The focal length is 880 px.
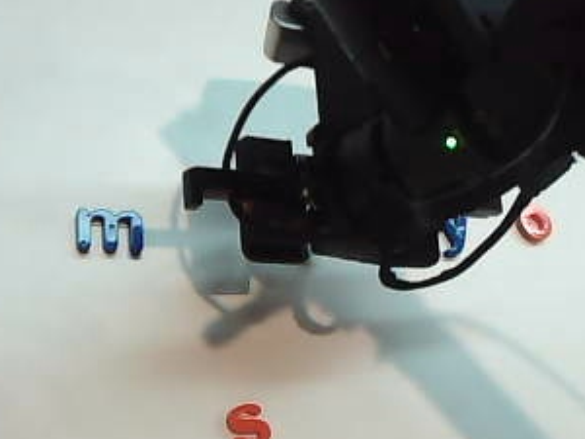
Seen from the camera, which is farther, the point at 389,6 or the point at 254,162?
the point at 254,162

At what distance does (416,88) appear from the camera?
0.31 m

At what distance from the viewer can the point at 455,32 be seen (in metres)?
0.29

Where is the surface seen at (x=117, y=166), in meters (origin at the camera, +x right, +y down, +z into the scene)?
(-0.096, -0.029, 0.500)

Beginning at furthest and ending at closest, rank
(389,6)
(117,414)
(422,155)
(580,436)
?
(580,436), (117,414), (422,155), (389,6)

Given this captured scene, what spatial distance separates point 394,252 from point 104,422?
16.5 cm

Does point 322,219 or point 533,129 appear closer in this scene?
point 533,129

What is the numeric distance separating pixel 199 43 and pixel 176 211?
11.7 centimetres

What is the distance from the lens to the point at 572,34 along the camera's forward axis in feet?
0.84

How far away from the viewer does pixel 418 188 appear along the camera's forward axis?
1.114ft

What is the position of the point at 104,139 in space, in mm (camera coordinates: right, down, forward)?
(-104, -44, 504)

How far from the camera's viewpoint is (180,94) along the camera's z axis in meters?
0.53

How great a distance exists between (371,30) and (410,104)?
2.9cm

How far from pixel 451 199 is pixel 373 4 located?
0.08 metres

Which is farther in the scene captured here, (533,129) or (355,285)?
(355,285)

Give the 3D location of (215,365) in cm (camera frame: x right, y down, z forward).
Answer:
(-4.1, 7.7, 46.7)

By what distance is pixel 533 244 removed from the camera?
574mm

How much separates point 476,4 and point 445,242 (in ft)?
0.90

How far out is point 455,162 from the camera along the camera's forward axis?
1.033ft

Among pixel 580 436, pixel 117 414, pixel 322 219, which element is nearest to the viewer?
pixel 322 219

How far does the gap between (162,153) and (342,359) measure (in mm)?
155

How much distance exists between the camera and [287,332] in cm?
49.0

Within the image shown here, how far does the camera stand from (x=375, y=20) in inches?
11.97
